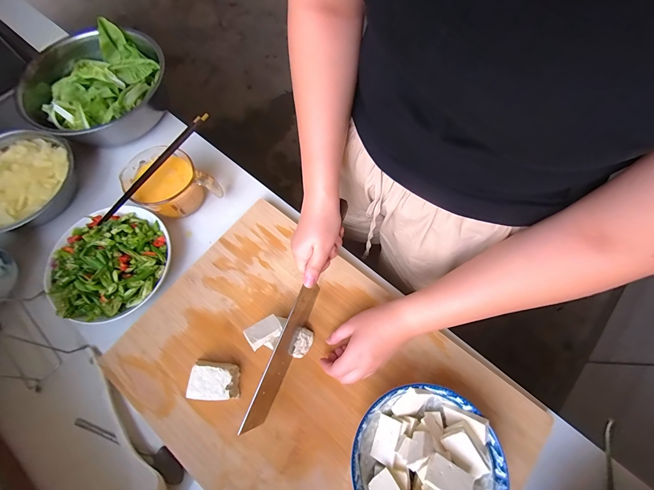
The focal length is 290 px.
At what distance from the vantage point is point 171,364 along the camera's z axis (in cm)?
43.7

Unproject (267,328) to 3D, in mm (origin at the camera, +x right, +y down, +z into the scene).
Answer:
(-84, 117, 410)

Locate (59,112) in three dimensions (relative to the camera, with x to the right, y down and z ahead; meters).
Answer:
(-0.507, -0.252, 0.554)

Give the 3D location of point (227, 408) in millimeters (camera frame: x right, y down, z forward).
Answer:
(-142, 232, 415)

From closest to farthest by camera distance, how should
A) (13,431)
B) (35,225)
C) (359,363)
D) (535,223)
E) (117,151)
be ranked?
(535,223) → (359,363) → (13,431) → (35,225) → (117,151)

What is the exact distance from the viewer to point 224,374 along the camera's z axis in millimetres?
407

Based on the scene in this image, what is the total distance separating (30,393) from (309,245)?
468 millimetres

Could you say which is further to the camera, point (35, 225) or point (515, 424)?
point (35, 225)

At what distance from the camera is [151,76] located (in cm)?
62.2

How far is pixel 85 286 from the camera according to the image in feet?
1.50

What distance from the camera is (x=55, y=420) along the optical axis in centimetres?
42.4

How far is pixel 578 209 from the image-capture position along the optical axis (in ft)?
0.91

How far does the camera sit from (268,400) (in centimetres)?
41.7

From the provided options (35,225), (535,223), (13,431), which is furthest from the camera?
(35,225)

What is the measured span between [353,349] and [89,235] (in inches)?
18.68

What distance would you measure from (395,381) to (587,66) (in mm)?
400

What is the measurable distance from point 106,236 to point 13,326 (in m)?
0.19

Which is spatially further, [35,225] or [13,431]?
[35,225]

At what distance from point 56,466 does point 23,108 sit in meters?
0.63

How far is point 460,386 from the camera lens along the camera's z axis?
0.41 metres

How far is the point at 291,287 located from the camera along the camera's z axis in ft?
1.57

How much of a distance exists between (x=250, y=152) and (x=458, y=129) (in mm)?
1317

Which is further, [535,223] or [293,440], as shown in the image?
[293,440]
